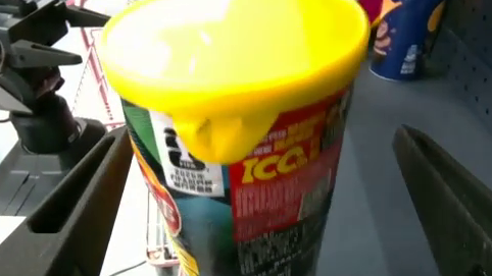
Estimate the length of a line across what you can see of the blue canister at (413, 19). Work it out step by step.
True size ~ 6.3 cm
Endpoints: (381, 12), (437, 25)
Size in the image = sqrt((437 - 381)**2 + (25 - 12)**2) = 57 px
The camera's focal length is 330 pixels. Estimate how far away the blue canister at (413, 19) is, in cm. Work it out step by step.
Depth = focal length * true size / size in the image = 330 * 6.3 / 57 = 36.5 cm
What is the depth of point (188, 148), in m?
0.079
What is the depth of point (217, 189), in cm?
8.6
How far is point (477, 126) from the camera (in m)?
0.365
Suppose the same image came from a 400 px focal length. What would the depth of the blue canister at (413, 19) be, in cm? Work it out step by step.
Depth = focal length * true size / size in the image = 400 * 6.3 / 57 = 44.2 cm
